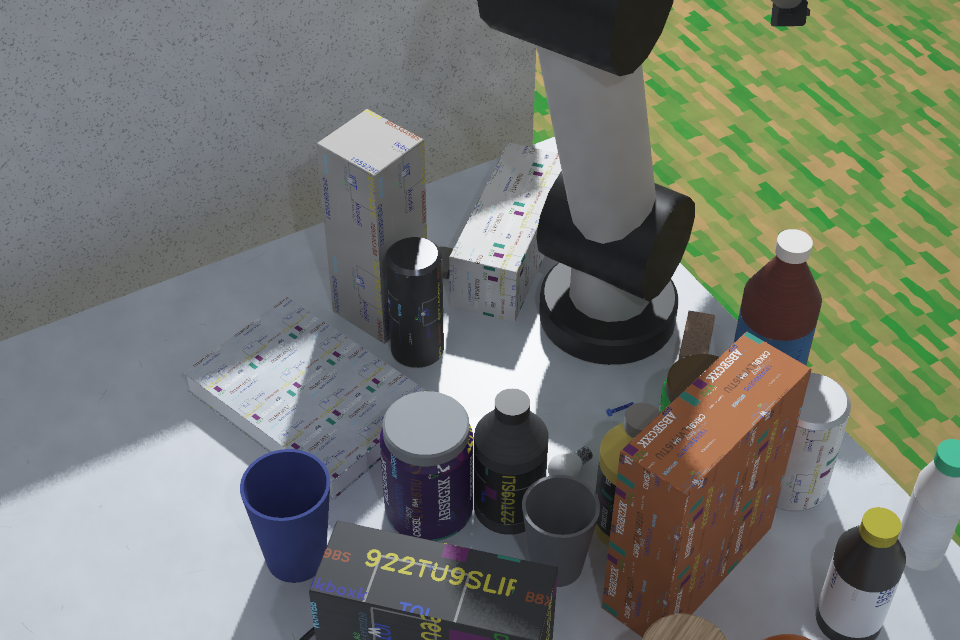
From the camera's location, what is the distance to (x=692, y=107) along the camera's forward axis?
9.522ft

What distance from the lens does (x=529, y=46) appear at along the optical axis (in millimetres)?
1645

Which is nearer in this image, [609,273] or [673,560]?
[673,560]

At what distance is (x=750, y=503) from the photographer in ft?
3.873

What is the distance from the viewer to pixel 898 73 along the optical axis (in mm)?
2987

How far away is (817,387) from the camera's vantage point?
4.038 feet

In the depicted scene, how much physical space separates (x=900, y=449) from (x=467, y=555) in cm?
145.3

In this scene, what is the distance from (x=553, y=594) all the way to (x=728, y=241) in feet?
5.609

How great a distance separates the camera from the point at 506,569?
3.251ft

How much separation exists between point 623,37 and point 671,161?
1768 mm

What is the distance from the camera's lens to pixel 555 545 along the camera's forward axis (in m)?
1.174

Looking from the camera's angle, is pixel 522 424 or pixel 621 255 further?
pixel 621 255

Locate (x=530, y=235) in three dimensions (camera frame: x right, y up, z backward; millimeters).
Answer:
(51, 86, -1440)

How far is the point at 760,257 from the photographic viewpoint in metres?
2.592

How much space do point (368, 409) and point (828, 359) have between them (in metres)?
1.286

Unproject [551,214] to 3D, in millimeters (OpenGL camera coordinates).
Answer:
(68, 100, -1343)

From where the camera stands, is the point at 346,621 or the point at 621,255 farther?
the point at 621,255
